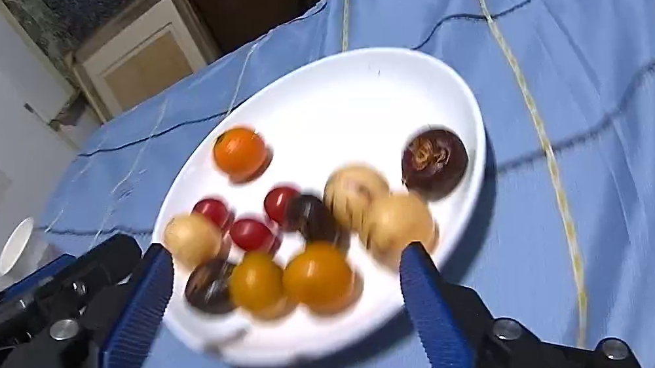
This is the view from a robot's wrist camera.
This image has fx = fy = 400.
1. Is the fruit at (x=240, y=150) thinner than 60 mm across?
yes
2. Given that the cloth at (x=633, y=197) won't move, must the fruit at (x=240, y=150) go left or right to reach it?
right
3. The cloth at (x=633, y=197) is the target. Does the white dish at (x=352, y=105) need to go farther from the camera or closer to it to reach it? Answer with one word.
closer
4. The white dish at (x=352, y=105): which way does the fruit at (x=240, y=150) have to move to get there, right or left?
right
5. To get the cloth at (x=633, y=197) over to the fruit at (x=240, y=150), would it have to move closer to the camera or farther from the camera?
farther
